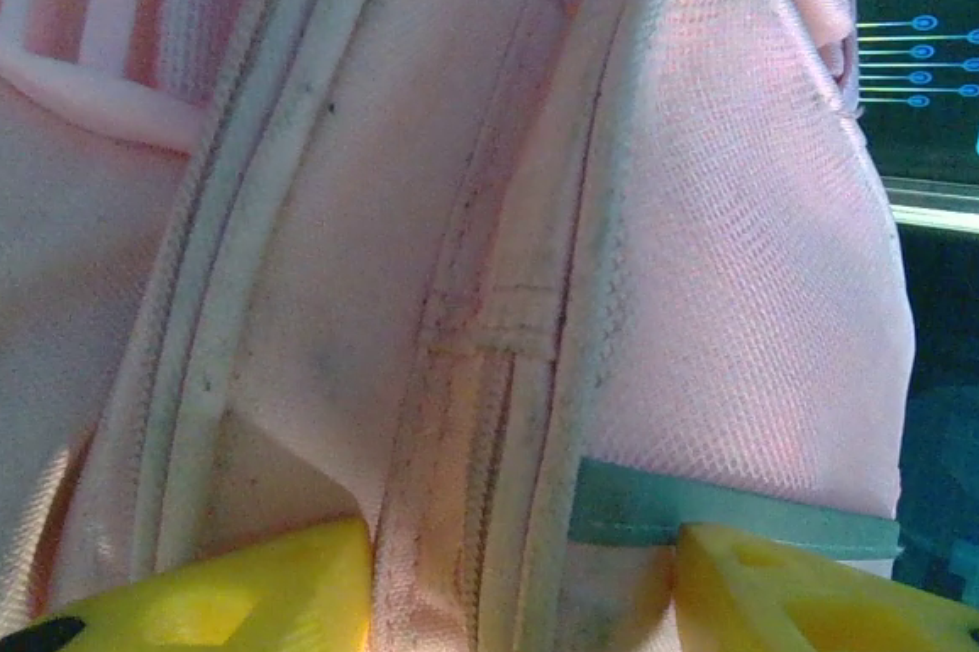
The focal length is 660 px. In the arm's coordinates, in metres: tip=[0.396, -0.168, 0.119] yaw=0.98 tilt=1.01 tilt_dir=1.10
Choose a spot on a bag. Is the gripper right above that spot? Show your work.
Bag: pixel (525, 280)
Spot straight below the gripper: (522, 556)
Error right in the picture: about 0.008 m
Error up in the picture: about 0.038 m
Picture right, in the arm's axes = (cos(yaw), sin(yaw)) = (cos(0.98), sin(0.98)) = (0.557, 0.830)
Picture up, in the arm's axes = (-sin(yaw), cos(yaw)) = (-0.830, 0.557)
Move = error right * picture right + error up * picture up = 0.008 * (0.557, 0.830) + 0.038 * (-0.830, 0.557) = (-0.027, 0.028) m
Target = tip + move = (0.396, -0.168) + (-0.027, 0.028) = (0.369, -0.140) m
Length of the move = sqrt((-0.027)^2 + 0.028^2) = 0.039 m
Lined up (within 0.02 m)? 0.039 >= 0.02, so no
